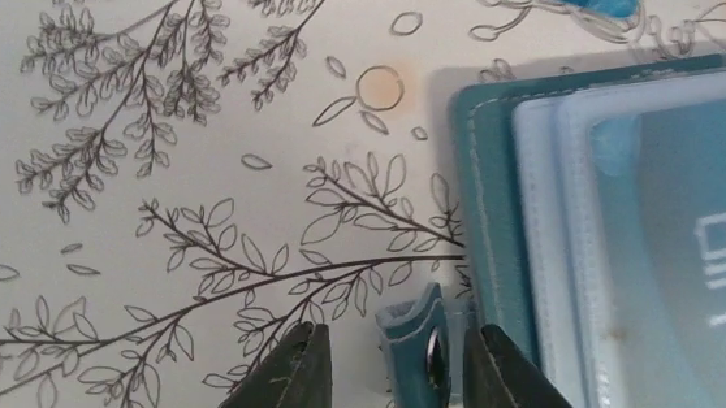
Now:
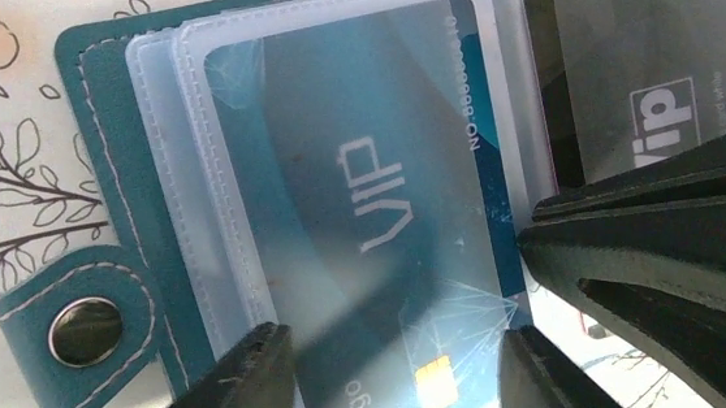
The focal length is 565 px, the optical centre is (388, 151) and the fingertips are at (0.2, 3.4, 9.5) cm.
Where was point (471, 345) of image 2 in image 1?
out of view
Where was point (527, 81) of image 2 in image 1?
out of view
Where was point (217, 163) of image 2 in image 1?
[587, 224]
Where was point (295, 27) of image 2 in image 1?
[672, 106]
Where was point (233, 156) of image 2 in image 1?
[604, 220]
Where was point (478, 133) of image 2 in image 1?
out of view
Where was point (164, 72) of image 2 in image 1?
[550, 136]
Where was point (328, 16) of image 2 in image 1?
[702, 96]
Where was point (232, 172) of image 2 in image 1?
[600, 235]
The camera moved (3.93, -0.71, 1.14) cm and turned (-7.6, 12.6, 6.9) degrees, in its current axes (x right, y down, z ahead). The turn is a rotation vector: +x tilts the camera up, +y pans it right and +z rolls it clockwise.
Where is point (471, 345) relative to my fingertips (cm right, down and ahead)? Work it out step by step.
Same point in image 1: out of view, so can't triangulate
Estimated depth ≈ 11.7 cm
Right of the camera = (x − centre x) × depth ÷ focal length = (471 − 388) × 11.7 ÷ 565 = 1.7 cm
Down from the camera = (y − centre y) × depth ÷ focal length = (345 − 151) × 11.7 ÷ 565 = 4.0 cm
From the fingertips = (right, down, depth) − fingertips = (1.7, 4.0, 11.7) − (0.2, 3.4, 9.5) = (1.5, 0.6, 2.2) cm
Between the fingers? no
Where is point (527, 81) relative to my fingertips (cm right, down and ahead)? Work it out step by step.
Same point in image 1: out of view, so can't triangulate
Estimated depth ≈ 11.6 cm
Right of the camera = (x − centre x) × depth ÷ focal length = (527 − 388) × 11.6 ÷ 565 = 2.9 cm
Down from the camera = (y − centre y) × depth ÷ focal length = (81 − 151) × 11.6 ÷ 565 = -1.4 cm
From the fingertips = (right, down, depth) − fingertips = (2.9, -1.4, 11.6) − (0.2, 3.4, 9.5) = (2.7, -4.8, 2.1) cm
Between the fingers? no
